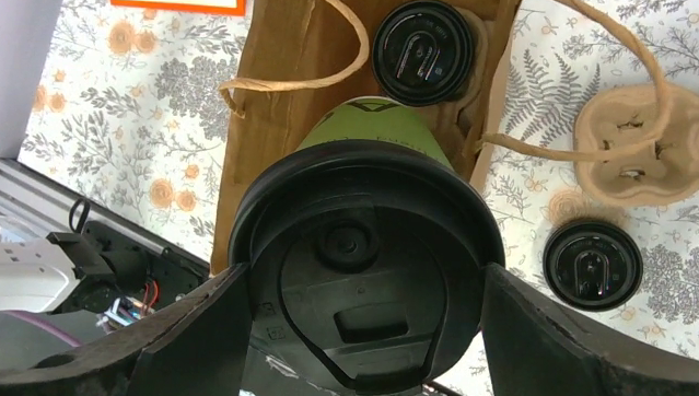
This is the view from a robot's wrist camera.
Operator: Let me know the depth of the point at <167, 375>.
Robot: 8.5cm
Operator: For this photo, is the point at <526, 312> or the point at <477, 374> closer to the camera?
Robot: the point at <526, 312>
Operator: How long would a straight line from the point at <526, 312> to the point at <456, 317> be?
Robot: 4.3cm
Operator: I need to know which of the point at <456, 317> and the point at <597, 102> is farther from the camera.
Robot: the point at <597, 102>
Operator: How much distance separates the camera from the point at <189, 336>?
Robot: 9.5cm
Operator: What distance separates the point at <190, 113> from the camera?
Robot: 62.8cm
